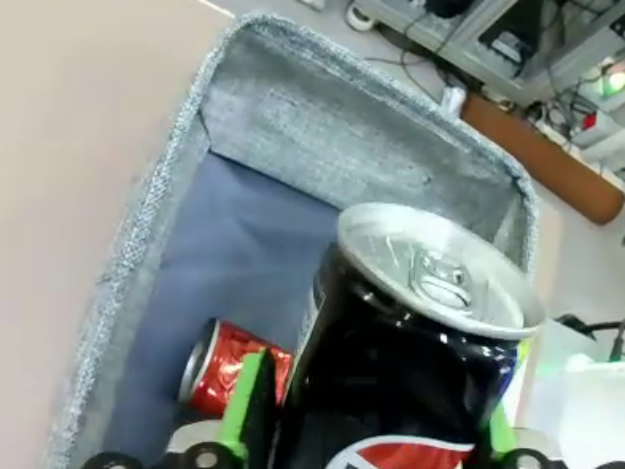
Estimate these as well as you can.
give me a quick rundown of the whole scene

A gripper with green-edged fingers is holding a black drink can over a grey fabric bin. A red can lies on its side in the bin. Cables, shelving and a brown cylinder are visible in the background.

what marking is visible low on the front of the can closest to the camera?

It has a round logo with red and white on a black background.

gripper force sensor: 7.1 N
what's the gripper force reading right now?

7.1 N

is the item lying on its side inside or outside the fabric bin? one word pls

Inside

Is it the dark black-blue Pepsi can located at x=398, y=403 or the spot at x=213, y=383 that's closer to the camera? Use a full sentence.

Of the dark black-blue Pepsi can located at x=398, y=403 and the spot at x=213, y=383, the camera is closer to the dark black-blue Pepsi can located at x=398, y=403.

